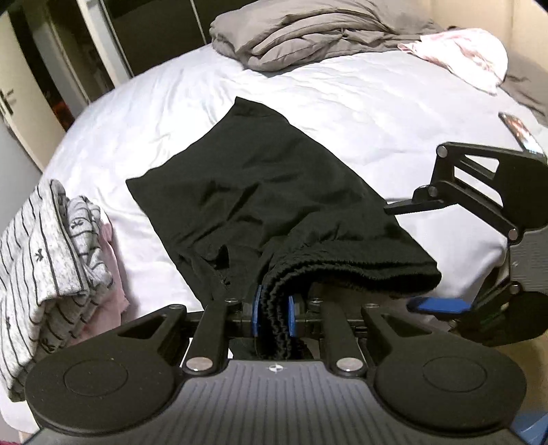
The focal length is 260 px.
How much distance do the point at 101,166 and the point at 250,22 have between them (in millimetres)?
673

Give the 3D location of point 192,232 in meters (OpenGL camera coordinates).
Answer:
(-0.108, -0.005, -0.322)

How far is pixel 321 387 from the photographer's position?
0.169 feet

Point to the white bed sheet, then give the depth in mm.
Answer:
(164,113), 621 mm

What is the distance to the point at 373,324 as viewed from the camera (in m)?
0.079

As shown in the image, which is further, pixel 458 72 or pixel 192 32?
pixel 192 32

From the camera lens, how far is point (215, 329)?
78 mm

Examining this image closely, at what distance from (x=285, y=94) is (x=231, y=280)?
468 mm

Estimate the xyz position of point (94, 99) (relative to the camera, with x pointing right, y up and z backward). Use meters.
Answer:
(-2.564, 1.826, -2.579)

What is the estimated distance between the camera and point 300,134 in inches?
14.99

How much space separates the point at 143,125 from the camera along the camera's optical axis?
60.9 cm

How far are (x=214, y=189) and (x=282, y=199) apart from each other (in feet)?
0.357

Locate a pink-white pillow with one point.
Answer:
(470,51)

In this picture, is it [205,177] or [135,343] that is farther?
[205,177]

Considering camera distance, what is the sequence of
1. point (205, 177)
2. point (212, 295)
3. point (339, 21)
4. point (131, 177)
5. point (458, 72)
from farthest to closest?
point (339, 21) → point (458, 72) → point (131, 177) → point (205, 177) → point (212, 295)

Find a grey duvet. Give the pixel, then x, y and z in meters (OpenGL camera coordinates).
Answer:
[301, 37], at (0.082, 0.603, -0.639)

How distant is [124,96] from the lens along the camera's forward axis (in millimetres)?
944

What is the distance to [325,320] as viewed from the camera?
8.7 centimetres

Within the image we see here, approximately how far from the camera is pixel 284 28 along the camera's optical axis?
2.092ft

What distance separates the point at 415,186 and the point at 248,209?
23.1 cm

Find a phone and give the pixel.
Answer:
(521,134)
